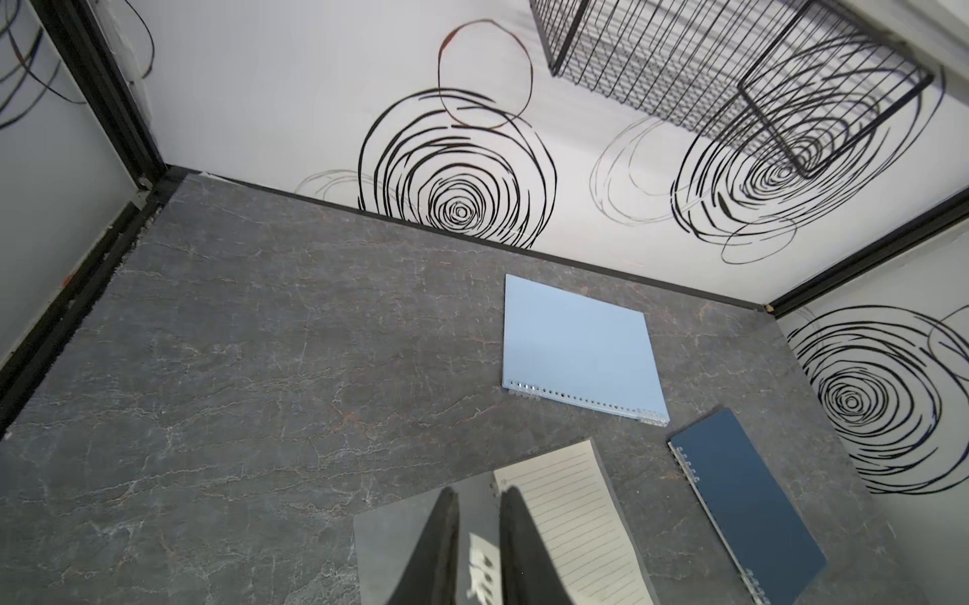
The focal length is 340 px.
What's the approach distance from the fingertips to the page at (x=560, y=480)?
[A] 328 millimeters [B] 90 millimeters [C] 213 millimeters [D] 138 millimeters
[C]
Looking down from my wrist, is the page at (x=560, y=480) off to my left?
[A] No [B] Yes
[A]
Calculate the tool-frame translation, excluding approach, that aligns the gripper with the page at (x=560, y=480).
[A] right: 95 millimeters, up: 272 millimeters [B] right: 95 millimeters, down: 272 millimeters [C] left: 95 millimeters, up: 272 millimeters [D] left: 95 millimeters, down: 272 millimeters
[B]
